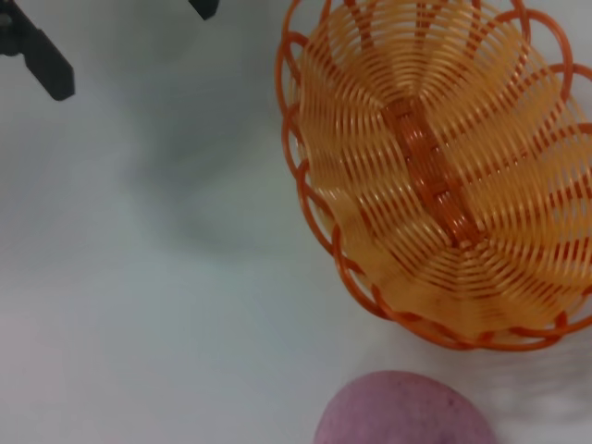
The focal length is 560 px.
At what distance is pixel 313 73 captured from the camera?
250 millimetres

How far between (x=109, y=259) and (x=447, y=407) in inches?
6.34

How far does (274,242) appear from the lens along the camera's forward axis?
0.256 meters

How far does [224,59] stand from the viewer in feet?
0.957

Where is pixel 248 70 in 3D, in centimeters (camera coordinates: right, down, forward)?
(-2.7, -7.8, 28.8)

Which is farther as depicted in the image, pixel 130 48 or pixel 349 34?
pixel 130 48

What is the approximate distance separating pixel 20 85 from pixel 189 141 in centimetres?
9.9

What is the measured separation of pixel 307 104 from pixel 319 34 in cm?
3.7

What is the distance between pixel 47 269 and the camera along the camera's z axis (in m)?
0.261

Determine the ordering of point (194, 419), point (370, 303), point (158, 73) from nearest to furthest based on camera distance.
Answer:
point (370, 303) → point (194, 419) → point (158, 73)

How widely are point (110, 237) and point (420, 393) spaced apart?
157 mm

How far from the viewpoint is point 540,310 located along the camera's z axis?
20.7 centimetres

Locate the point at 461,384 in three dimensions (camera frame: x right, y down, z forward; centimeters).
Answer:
(6.4, 6.5, 22.8)

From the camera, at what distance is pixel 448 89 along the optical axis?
0.260 meters

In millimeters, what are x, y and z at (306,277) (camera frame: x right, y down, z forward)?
(2, 24, 249)

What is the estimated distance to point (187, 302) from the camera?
25.0 centimetres

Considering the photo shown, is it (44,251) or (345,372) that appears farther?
(44,251)

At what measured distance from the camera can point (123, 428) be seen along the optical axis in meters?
0.234

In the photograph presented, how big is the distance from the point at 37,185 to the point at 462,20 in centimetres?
21.5

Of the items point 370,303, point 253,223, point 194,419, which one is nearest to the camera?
point 370,303

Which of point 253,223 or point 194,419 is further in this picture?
point 253,223

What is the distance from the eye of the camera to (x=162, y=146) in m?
0.277

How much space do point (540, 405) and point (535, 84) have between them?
13.1 cm
